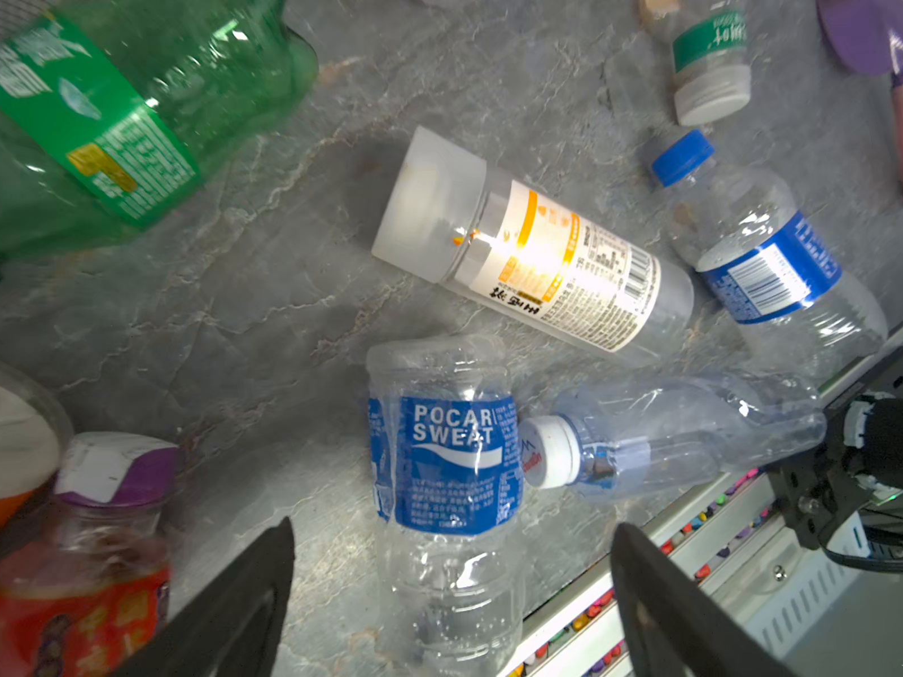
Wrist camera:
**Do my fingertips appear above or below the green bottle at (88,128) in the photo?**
Below

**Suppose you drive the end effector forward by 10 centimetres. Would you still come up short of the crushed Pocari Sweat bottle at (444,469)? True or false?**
False

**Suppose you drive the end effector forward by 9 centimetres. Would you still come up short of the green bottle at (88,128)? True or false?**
False

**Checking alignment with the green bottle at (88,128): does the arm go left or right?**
Left

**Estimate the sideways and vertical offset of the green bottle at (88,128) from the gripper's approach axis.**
10.9 centimetres to the left, 8.8 centimetres up

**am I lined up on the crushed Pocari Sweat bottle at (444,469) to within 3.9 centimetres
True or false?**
True

